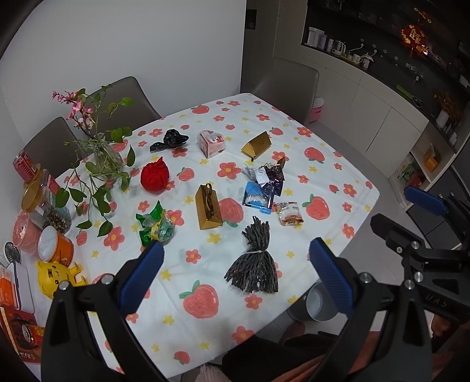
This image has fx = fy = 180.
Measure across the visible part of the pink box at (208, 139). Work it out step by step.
Real size ≈ 8.5 cm
Opposite edges: (204, 130), (217, 154)
Size in pixels = √((217 - 204)² + (154 - 130)²) = 27 px
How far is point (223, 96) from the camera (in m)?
1.386
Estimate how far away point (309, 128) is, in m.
1.951
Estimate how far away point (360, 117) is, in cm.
156.9
